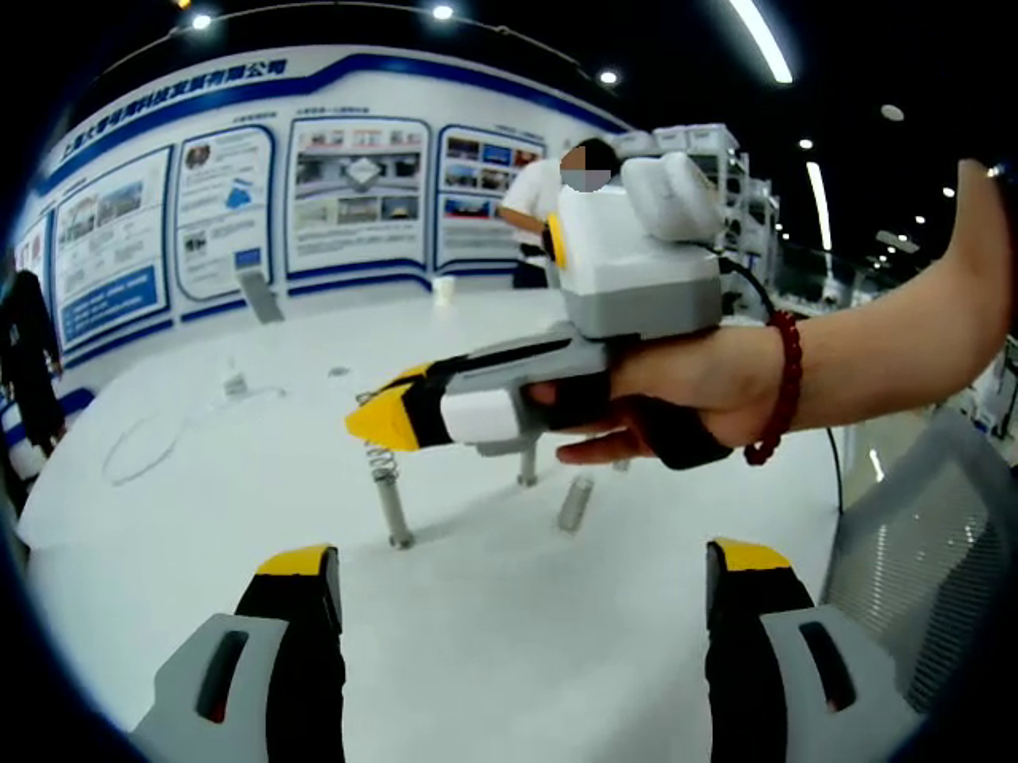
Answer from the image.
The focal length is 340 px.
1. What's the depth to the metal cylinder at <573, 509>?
22.9 centimeters.
